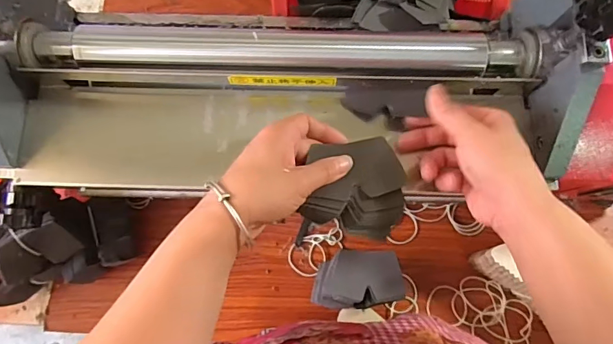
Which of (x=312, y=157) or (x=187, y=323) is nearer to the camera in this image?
(x=187, y=323)

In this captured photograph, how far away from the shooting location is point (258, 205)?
0.315 meters

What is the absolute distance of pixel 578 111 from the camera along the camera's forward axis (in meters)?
0.371

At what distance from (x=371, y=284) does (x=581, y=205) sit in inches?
12.42

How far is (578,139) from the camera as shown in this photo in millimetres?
393

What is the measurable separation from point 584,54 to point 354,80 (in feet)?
0.627

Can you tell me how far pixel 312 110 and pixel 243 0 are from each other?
299 millimetres

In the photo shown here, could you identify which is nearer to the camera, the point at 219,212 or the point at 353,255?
the point at 219,212

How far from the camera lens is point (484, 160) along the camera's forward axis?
0.332 meters

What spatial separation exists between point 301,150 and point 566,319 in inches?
9.09

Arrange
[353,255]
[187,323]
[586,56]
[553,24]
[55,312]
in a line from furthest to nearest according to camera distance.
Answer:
[55,312] > [353,255] > [553,24] > [586,56] > [187,323]

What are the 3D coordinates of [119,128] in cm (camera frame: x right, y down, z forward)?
(-18.5, -4.4, 43.4)

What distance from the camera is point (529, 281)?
32.7 cm

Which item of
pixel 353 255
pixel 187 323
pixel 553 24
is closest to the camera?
pixel 187 323

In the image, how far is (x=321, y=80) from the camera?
405 mm

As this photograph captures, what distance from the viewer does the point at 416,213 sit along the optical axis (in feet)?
1.978

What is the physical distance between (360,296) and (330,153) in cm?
21.2

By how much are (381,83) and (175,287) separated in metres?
0.251

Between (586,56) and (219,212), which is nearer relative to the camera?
(219,212)

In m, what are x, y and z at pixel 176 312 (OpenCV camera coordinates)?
(-0.085, 0.091, 0.295)

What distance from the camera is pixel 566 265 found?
307 millimetres

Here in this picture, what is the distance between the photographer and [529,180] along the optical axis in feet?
1.067

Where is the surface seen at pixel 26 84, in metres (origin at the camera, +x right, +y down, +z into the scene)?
(-0.265, -0.084, 0.414)
